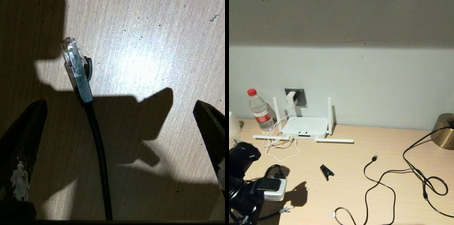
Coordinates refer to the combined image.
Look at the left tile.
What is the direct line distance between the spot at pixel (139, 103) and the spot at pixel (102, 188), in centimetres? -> 7.3
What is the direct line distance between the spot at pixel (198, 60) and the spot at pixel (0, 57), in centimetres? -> 12.9
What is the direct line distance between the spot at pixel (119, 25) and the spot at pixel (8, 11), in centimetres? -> 6.6
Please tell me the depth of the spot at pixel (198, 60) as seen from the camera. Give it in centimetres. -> 14.1
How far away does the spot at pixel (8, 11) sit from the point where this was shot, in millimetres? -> 116
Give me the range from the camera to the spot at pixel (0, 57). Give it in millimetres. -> 123
